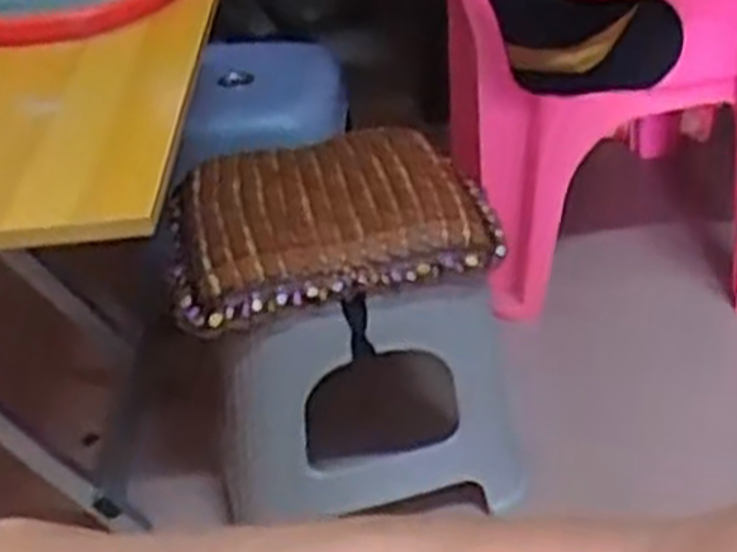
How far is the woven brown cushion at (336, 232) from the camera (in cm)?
107.4
